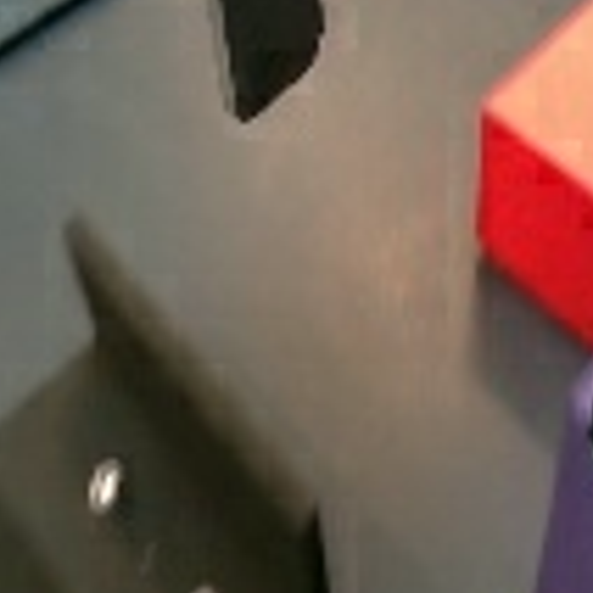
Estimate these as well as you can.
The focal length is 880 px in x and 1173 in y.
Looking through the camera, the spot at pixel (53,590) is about 10.6 inches away.
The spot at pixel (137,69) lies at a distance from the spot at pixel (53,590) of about 8.0 inches.
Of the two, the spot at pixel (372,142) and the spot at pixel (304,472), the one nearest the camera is the spot at pixel (304,472).
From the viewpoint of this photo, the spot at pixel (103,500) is 11.1 inches away.
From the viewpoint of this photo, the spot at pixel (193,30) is 16.8 inches away.
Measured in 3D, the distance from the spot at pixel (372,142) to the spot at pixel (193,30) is 4.1 inches.
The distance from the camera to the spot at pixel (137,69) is 16.3 inches.
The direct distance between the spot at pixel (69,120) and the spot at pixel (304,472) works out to 7.0 inches.
